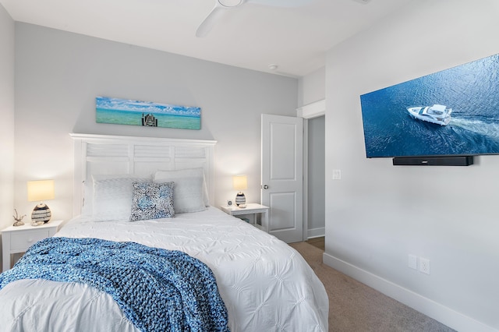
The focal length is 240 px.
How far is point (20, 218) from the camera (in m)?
2.39
